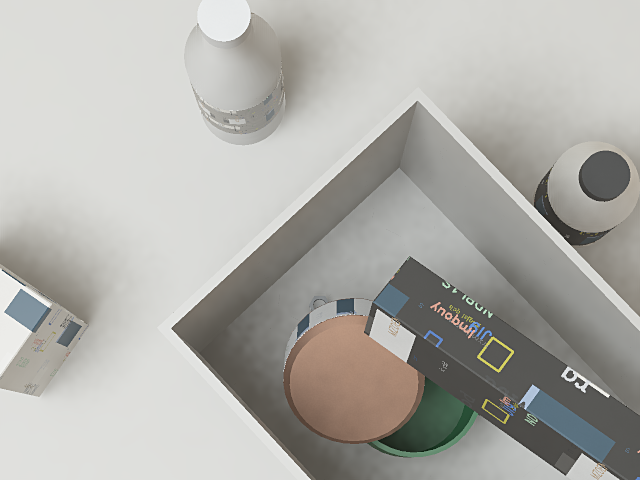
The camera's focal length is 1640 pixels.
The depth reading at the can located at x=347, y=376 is 39 inches.
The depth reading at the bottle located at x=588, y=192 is 40 inches.
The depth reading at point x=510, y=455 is 44 inches.
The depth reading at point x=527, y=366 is 36 inches.
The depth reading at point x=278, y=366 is 44 inches.
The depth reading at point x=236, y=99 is 40 inches.
